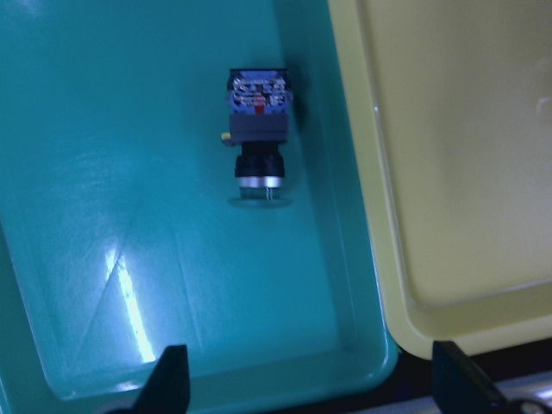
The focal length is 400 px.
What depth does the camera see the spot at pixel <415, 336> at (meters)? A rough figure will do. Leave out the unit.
0.23
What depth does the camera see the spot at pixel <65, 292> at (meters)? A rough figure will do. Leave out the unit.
0.26
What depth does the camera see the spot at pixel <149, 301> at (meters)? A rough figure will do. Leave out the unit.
0.27
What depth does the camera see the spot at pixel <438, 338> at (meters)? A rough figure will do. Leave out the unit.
0.23
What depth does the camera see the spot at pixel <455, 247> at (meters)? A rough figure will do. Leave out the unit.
0.27
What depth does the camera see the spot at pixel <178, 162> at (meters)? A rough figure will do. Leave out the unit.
0.25
